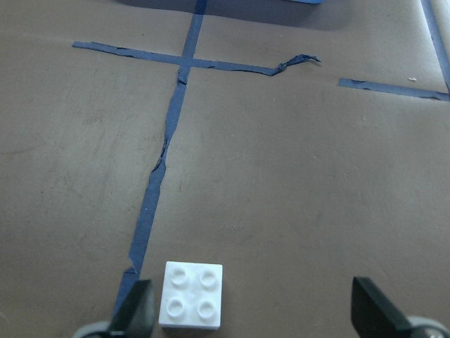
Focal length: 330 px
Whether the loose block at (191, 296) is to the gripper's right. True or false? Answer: false
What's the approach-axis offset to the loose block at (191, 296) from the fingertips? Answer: Roughly 1.3 centimetres.
